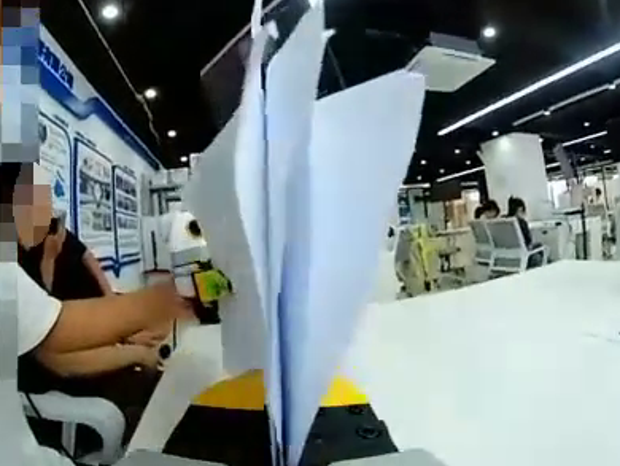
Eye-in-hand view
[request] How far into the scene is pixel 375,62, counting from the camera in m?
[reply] Around 3.36 m.
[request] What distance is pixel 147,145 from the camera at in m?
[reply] Estimated at 4.31 m.
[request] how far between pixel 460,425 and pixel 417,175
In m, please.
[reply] I'd say 5.14 m.
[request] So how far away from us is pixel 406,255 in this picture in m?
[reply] Depth: 2.75 m.
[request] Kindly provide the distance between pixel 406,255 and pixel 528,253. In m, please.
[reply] That's roughly 1.18 m.
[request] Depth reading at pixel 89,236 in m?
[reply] It's roughly 2.43 m from the lens.
